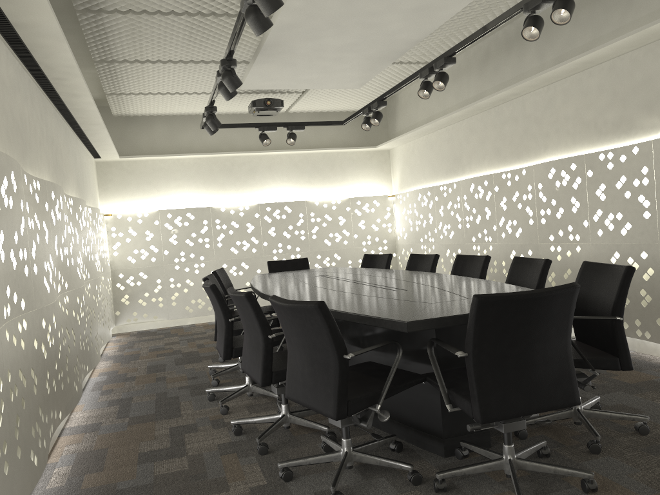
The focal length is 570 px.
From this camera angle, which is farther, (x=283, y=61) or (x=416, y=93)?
(x=416, y=93)

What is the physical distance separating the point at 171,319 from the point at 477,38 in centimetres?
484

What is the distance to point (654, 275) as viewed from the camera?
3659mm

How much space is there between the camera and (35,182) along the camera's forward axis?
2.94m

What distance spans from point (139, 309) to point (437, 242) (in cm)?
354

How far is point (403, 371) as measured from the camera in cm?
241

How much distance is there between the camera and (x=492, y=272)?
5.46 metres

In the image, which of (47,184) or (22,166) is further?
(47,184)

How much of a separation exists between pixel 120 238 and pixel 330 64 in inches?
149

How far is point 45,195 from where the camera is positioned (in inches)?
122

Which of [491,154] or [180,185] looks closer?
[491,154]

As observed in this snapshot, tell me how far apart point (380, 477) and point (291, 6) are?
2.26 m

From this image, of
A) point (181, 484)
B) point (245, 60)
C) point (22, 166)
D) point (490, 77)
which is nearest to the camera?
point (181, 484)

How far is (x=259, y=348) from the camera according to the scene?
2.69m

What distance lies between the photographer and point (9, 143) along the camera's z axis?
2.65 metres

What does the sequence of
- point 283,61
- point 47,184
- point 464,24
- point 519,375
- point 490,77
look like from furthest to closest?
point 490,77 > point 464,24 > point 283,61 > point 47,184 > point 519,375

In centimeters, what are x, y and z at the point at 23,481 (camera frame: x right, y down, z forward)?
(-113, 87, 211)

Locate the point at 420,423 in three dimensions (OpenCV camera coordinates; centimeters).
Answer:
(41, 79, 256)

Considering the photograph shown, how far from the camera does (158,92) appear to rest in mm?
5689

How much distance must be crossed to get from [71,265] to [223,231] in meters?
3.25

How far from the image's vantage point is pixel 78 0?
11.2 ft

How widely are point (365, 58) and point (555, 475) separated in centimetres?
281

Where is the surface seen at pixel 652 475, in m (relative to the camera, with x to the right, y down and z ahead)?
(1.20, 0.85, 2.13)
